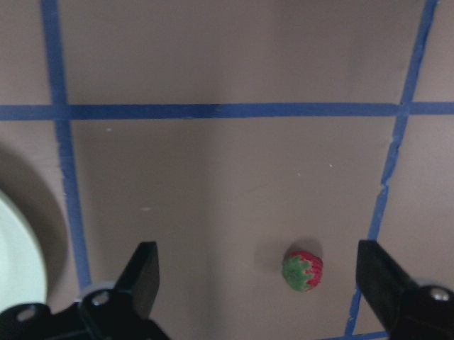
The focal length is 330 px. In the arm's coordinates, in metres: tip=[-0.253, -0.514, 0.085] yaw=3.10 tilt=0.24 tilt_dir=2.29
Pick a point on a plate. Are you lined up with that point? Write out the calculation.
Plate: pixel (23, 267)
Going straight down, the gripper lands at: (229, 176)
Offset right in the image ~ -0.148 m
Offset up in the image ~ -0.050 m
Image right, in the arm's axes = (cos(yaw), sin(yaw)) = (cos(3.10), sin(3.10)) = (-0.999, 0.042)
Image up, in the arm's axes = (-sin(yaw), cos(yaw)) = (-0.042, -0.999)
Move = offset right * image right + offset up * image up = -0.148 * (-0.999, 0.042) + (-0.050) * (-0.042, -0.999) = (0.150, 0.044) m
Goal = tip + move = (-0.253, -0.514) + (0.150, 0.044) = (-0.103, -0.470) m
Length of the move = sqrt(0.150**2 + 0.044**2) = 0.156 m
Lined up (within 0.02 m)? 0.156 >= 0.02, so no
